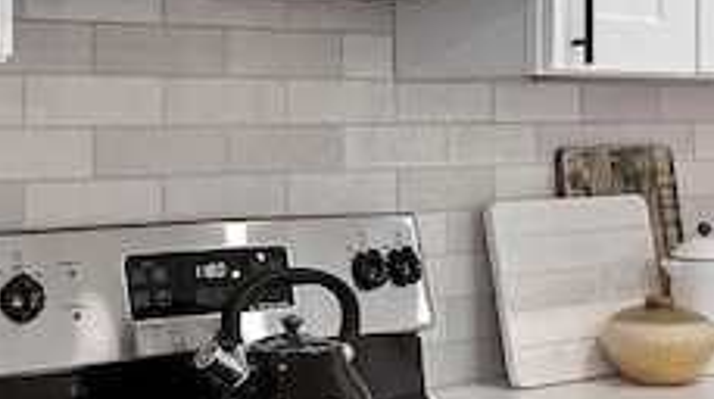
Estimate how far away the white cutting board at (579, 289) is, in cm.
242.8
